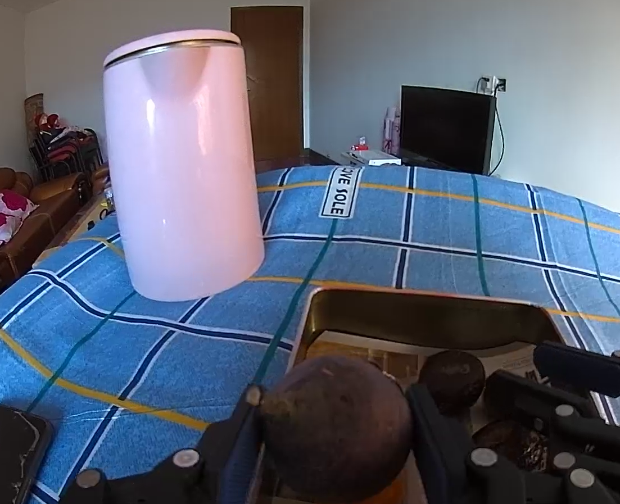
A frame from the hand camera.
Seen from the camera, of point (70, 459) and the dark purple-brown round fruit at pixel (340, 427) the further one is point (70, 459).
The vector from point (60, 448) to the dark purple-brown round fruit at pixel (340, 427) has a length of 0.18 metres.
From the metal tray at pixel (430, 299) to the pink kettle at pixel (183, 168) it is 0.19 metres.
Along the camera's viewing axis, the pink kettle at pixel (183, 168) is 0.24 metres out.
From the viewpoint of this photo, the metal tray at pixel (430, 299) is 0.19 metres away.
